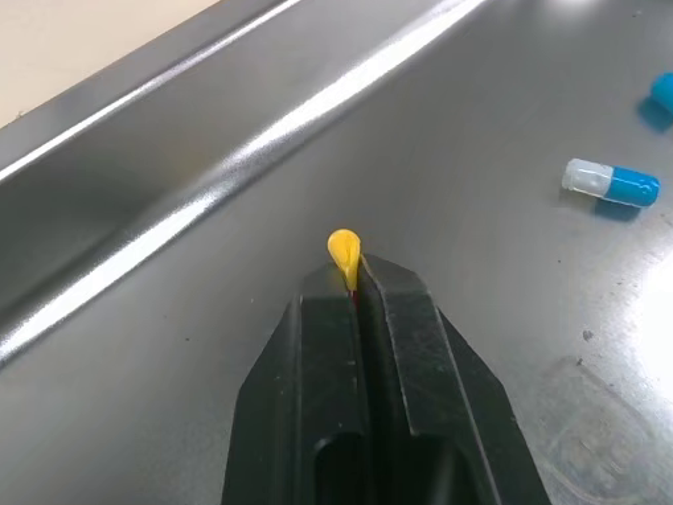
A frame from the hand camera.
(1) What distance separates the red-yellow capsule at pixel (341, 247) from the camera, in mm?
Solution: Around 105 mm
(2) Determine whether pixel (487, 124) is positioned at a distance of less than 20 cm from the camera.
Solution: Yep
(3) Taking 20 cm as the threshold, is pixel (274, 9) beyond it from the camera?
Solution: Nope
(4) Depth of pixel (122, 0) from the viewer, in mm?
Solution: Around 152 mm
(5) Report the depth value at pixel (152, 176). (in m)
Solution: Around 0.111 m
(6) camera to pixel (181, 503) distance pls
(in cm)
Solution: Around 8.8 cm
